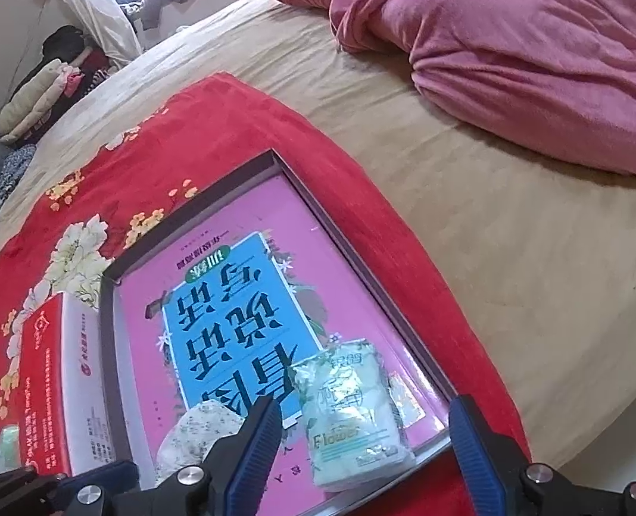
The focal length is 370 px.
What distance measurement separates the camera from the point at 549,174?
0.267 metres

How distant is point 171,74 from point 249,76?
42.9 cm

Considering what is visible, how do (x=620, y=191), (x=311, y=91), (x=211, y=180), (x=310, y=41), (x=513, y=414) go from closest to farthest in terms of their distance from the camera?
(x=513, y=414) < (x=620, y=191) < (x=211, y=180) < (x=311, y=91) < (x=310, y=41)

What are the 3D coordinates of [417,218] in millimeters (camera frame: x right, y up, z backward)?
(77, 32, -280)

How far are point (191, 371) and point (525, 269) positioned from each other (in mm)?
261

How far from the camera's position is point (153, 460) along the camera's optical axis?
23.1 centimetres

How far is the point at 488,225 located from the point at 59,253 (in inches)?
23.49

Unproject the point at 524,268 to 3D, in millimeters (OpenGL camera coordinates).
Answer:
(144, -4, -227)

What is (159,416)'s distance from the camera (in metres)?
0.252

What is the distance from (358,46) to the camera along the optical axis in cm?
49.2

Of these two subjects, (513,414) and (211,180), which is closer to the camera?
(513,414)

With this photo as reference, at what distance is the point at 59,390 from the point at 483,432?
27.2 cm

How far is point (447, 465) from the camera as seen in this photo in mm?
169

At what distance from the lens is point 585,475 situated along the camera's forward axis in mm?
435

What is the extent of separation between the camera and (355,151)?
358 millimetres

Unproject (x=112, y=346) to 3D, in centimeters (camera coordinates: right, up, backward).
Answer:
(-19.4, -7.4, -29.6)

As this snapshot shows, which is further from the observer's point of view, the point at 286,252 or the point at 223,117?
the point at 223,117

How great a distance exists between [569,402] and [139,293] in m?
0.383

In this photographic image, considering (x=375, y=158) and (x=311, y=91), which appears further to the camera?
(x=311, y=91)

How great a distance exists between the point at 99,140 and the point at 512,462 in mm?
1001

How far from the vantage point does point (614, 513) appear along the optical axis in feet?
0.147

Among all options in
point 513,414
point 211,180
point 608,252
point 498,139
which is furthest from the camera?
point 211,180

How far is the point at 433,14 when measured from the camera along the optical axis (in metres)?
0.297
